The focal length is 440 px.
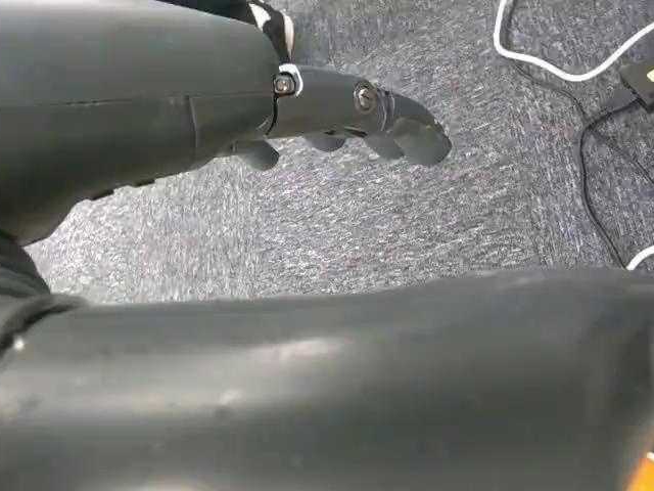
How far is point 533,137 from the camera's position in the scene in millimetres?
406

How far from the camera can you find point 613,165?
14.62 inches

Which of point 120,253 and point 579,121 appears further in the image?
point 120,253

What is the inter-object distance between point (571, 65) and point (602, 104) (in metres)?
0.049

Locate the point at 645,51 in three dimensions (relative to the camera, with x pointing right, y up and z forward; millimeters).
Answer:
(270, 164, 378)

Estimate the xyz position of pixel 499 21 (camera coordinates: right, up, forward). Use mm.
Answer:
(172, 224, 442)

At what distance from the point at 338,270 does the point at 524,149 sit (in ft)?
0.696

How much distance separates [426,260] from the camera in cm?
42.7

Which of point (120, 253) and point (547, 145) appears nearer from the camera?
point (547, 145)

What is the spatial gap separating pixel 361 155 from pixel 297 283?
15.7cm

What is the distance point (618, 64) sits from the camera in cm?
38.6

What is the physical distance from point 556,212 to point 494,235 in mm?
54

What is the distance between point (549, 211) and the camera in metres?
0.387

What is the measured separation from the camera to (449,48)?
45.9 centimetres

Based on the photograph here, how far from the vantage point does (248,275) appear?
513mm

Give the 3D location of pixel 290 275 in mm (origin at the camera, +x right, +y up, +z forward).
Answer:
(-41, -34, 489)

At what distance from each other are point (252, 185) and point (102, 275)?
27.0 cm

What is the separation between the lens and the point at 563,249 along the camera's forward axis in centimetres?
37.6

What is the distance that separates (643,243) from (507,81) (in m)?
0.190

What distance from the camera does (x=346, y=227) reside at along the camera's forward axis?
0.471 m
